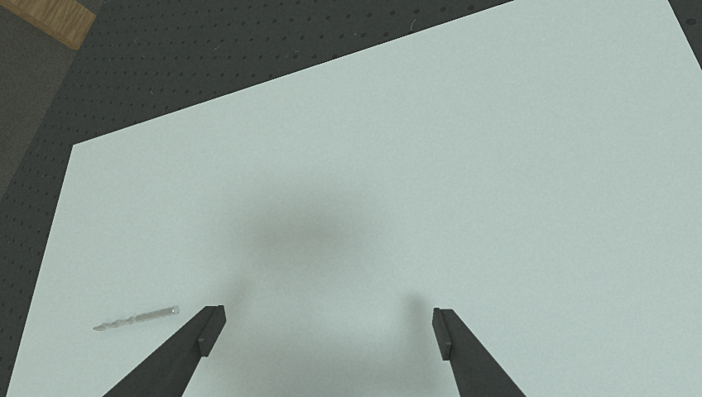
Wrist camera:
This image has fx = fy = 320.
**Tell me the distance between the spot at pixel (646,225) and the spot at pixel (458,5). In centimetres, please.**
The spot at pixel (458,5) lies at a distance from the spot at pixel (646,225) of about 14.8 centimeters.

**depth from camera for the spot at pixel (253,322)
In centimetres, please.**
The depth at the spot at pixel (253,322) is 17.6 centimeters.

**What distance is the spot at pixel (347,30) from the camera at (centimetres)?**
The distance between the lens and the spot at pixel (347,30) is 21.6 centimeters.

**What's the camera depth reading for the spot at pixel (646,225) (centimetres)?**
The z-distance from the camera to the spot at pixel (646,225) is 12.6 centimeters.

